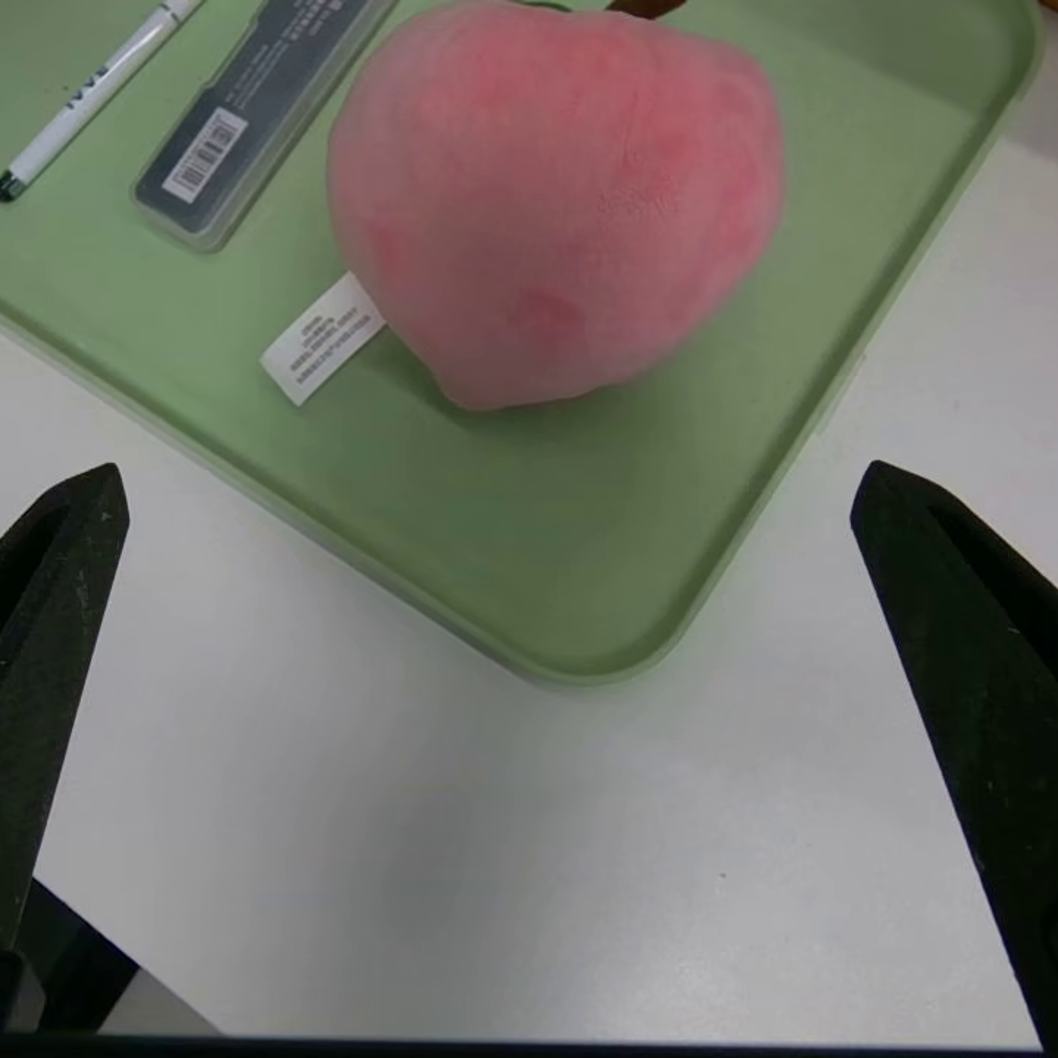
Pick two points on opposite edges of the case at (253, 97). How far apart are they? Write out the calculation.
Real size ≈ 3.7 cm
Edge pixels: (216, 71), (302, 132)
Apparent size = √((302 - 216)² + (132 - 71)²) = 105 px
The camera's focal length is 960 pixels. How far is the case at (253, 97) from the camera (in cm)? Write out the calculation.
Distance from the camera = focal length × real size / apparent size = 960 × 3.7 / 105 = 33.8 cm
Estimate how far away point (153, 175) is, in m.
0.323
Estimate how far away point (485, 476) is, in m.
0.303
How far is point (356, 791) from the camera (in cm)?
29.5
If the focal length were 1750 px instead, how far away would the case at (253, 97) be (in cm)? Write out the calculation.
Distance from the camera = focal length × real size / apparent size = 1750 × 3.7 / 105 = 61.7 cm
